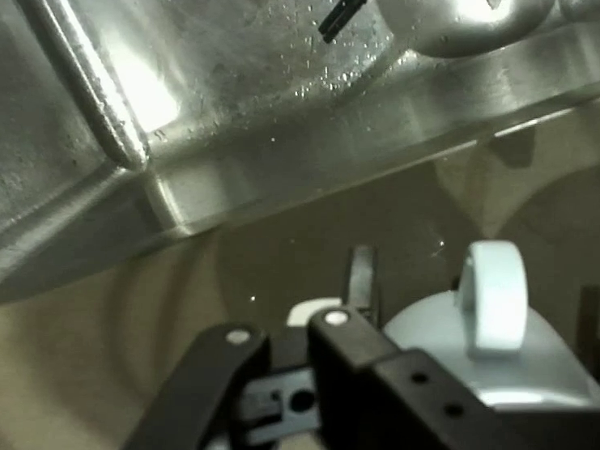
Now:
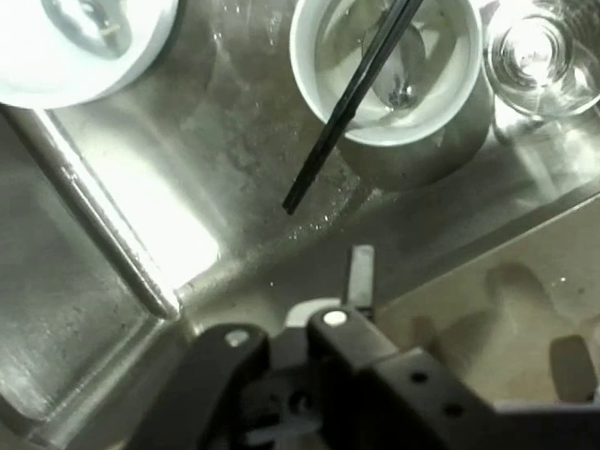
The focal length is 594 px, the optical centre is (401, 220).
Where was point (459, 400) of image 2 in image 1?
on the gripper
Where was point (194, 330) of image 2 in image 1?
[158, 189]
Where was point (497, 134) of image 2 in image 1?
[564, 9]
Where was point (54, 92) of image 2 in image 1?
out of view
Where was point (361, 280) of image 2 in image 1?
on the gripper
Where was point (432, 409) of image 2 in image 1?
on the gripper
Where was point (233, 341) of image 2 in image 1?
on the gripper
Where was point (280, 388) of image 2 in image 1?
on the gripper
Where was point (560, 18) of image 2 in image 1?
out of view
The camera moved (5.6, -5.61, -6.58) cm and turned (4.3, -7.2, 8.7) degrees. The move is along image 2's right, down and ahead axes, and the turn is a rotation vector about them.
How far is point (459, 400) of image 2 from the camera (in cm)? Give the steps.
Match in image 1: it moves with the camera, so can't triangulate
Depth ≈ 8.9 cm
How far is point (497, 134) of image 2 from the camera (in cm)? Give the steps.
Match in image 1: (564, 9)
Lens distortion: small
Without the rotation = (564, 9) rotated by (-4.3, 7.2, -8.7) degrees = (610, 23)
Disparity in x = 610 - 497 = 113 px
Pixels from centre = 610 - 401 = 209 px
Depth = (focal length · move right - pixels from centre · move ahead) / disparity = (594 · 5.6 - 209 · (-6.58)) / 113 = (3326.4 - (-1375.22)) / 113 = 4701.62 / 113 = 41.6 cm
